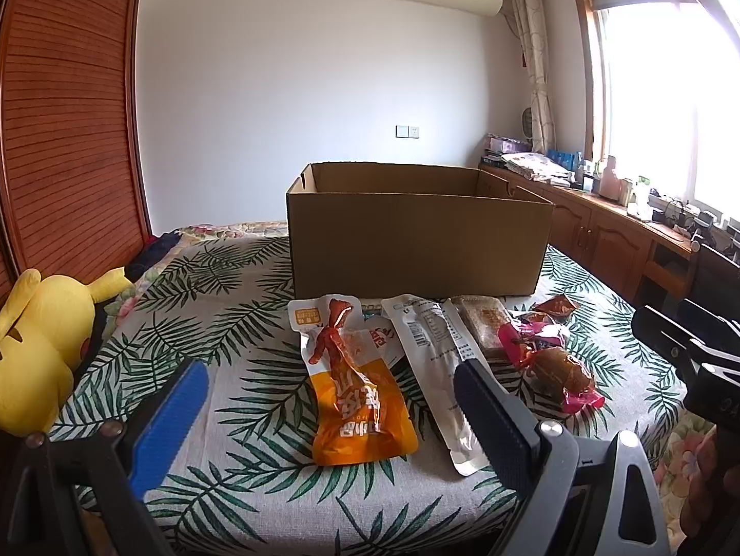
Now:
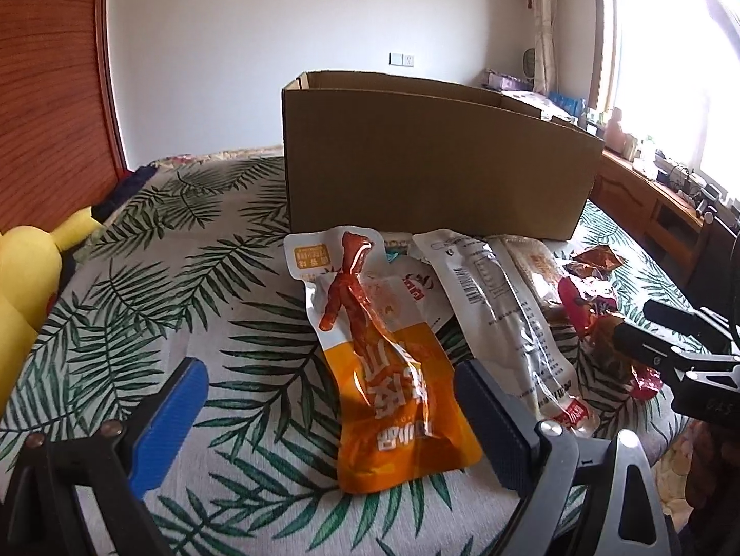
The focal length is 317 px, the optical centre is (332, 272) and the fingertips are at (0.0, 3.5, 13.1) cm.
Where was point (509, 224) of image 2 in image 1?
[473, 287]
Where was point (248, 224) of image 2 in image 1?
[263, 292]
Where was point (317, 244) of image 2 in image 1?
[312, 308]
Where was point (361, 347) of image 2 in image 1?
[336, 374]
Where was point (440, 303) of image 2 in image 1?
[397, 347]
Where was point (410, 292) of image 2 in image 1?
[375, 339]
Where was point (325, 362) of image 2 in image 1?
[311, 384]
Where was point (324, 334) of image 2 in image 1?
[311, 366]
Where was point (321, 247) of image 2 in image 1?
[314, 310]
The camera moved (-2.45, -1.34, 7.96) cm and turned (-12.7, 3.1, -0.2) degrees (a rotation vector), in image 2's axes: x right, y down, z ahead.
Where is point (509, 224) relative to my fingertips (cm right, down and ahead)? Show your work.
In image 1: (473, 287)
Lens distortion: too large to triangulate
Estimated depth ≈ 26.2 cm
Right of the camera ≈ 16.6 cm
Down from the camera ≈ -4.5 cm
Offset = (right, down, depth) − fingertips = (16.6, -4.5, 26.2) − (0.0, 3.5, 13.1) = (16.6, -8.0, 13.1) cm
Between the fingers? no
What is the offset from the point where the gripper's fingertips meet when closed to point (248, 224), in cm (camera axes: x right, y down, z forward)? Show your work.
In image 1: (263, 292)
Lens distortion: small
Corrected for the turn = (263, 292) rotated by (12.7, -3.1, 0.2) degrees = (244, 221)
Parallax in x = 244 − 248 = -4 px, too small to triangulate
Estimated depth ≈ 27.9 cm
Right of the camera ≈ -7.7 cm
Down from the camera ≈ -4.4 cm
Offset = (right, down, depth) − fingertips = (-7.7, -4.4, 27.9) − (0.0, 3.5, 13.1) = (-7.7, -7.9, 14.8) cm
Between the fingers? no
